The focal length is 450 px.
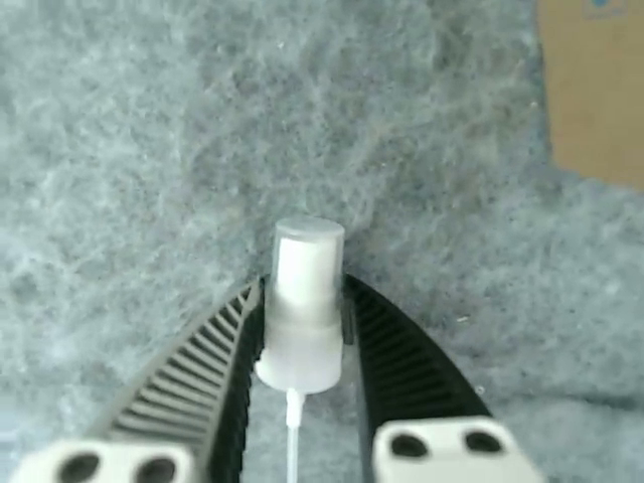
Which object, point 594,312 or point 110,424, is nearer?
point 110,424

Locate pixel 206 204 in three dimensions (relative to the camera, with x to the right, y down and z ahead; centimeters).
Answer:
(-2.9, -1.0, 11.7)

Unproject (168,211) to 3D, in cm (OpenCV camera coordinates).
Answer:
(-3.9, -0.9, 11.7)

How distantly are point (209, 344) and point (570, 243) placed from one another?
0.096 metres

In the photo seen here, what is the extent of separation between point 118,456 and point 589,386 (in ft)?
0.420

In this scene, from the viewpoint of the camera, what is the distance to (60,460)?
0.231 feet

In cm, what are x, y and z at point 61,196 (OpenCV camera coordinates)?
(-6.5, -1.2, 11.5)

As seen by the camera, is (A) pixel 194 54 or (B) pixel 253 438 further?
(B) pixel 253 438

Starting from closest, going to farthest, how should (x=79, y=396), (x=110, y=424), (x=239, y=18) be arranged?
(x=110, y=424) → (x=239, y=18) → (x=79, y=396)

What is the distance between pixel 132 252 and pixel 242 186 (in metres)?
0.035

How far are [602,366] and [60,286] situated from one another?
0.506 feet

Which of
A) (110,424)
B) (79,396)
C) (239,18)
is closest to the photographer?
(110,424)

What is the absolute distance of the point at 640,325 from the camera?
0.129 meters

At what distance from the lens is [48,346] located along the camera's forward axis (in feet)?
0.423

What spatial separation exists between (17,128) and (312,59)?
0.234 feet

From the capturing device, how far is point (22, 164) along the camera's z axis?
110 mm

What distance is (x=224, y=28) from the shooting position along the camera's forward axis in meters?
0.104

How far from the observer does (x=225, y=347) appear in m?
0.099

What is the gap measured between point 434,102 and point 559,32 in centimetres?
2.9

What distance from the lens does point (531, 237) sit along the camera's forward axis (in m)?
0.121

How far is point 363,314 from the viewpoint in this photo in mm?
110

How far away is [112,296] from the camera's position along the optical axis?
12.4 centimetres

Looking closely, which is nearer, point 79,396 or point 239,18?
point 239,18
